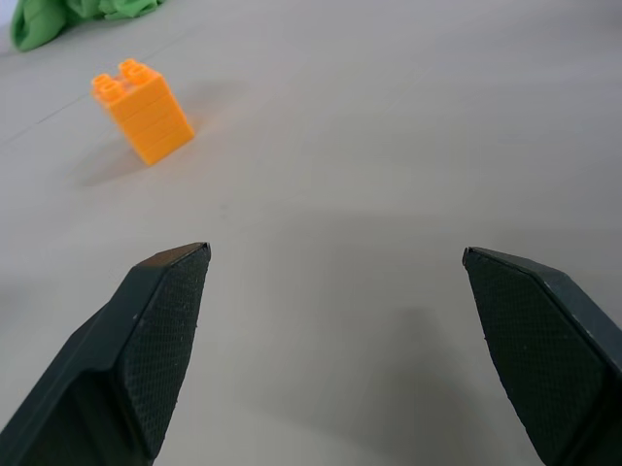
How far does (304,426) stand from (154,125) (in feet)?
0.572

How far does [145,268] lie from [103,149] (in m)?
0.210

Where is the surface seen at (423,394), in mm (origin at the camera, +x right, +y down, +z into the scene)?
(26, 38, 90)

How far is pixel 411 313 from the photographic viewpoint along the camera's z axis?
0.349 feet

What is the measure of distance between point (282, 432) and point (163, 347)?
4.2 cm

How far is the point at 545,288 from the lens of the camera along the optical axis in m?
0.070

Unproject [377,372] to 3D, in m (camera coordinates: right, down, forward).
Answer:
(0.017, 0.036, 0.100)

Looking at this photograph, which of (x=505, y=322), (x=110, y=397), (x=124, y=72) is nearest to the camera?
(x=110, y=397)

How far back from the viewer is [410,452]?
0.269 ft

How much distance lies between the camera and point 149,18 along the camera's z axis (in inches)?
17.33

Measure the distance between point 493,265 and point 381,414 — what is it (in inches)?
1.73

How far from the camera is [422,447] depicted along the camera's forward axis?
0.081 metres

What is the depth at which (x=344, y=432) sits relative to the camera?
0.304 feet

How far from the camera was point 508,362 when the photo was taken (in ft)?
0.258

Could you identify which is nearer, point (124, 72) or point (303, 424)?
point (303, 424)

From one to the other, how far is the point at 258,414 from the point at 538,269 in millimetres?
73

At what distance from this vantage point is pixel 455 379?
3.46 inches

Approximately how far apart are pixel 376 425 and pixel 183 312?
52mm

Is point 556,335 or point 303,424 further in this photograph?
point 303,424

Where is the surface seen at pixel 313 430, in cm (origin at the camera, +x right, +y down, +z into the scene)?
(0.1, 4.9, 9.4)

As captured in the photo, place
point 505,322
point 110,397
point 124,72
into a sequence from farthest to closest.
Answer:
point 124,72 > point 505,322 > point 110,397

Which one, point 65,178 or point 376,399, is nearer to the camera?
point 376,399

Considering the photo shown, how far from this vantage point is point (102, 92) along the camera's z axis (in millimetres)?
192
